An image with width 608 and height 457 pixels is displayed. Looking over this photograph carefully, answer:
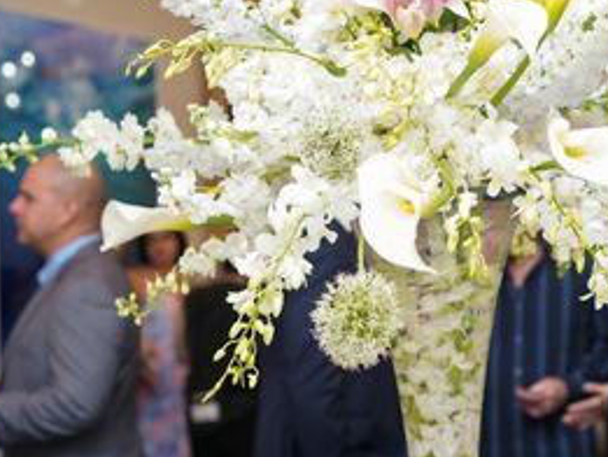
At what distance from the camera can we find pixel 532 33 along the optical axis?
121 centimetres

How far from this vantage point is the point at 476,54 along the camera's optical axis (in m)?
1.26

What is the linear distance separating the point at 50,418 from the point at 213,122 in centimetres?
168

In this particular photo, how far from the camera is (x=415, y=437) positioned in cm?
145

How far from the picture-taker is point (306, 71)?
1.36 meters

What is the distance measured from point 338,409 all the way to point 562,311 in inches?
26.5

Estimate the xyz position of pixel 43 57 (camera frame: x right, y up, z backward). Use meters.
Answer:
(-1.14, 0.76, -5.79)

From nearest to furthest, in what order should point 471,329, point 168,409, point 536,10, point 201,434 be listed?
point 536,10 → point 471,329 → point 201,434 → point 168,409

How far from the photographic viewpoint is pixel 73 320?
2979 mm

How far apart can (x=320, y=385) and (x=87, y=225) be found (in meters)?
0.70

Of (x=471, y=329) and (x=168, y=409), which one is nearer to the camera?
(x=471, y=329)

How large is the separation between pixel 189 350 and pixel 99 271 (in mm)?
1261

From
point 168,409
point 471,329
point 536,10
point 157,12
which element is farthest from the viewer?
point 157,12

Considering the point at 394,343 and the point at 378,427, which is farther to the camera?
the point at 378,427

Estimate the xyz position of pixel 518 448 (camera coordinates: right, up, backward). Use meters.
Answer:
(0.54, -0.56, -3.23)

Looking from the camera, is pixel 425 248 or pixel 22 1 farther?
pixel 22 1

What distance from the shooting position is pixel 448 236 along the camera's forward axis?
4.31 ft

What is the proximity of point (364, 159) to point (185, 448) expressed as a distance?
4.01 m

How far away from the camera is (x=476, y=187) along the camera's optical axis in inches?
54.7

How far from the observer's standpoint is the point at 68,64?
5936 millimetres

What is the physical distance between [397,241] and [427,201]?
10cm

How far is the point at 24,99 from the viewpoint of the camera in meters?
5.67

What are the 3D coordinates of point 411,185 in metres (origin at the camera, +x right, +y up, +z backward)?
(0.10, 0.04, -1.24)
